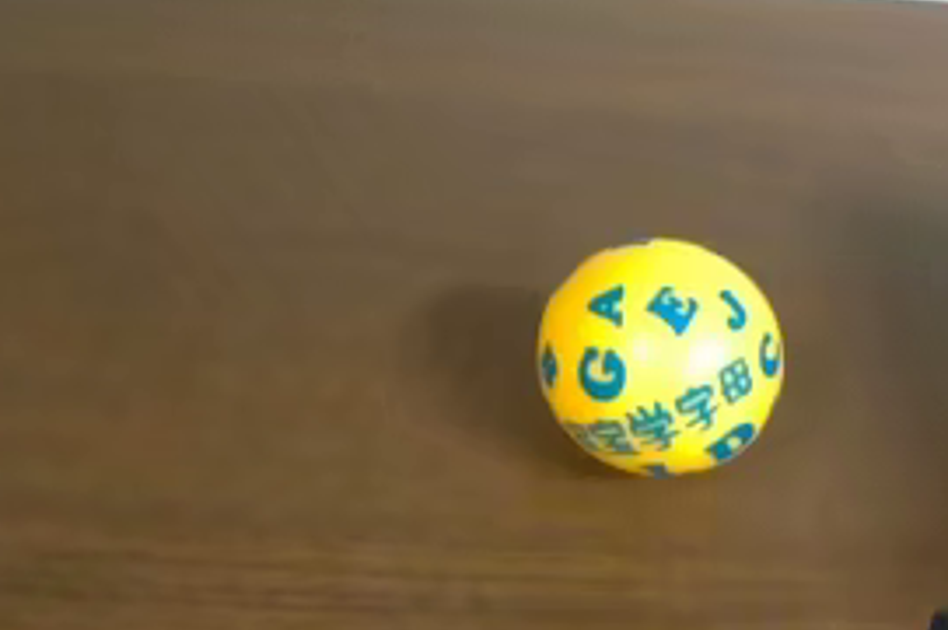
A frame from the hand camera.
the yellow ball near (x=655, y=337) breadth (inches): 2.4
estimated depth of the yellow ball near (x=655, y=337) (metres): 0.285
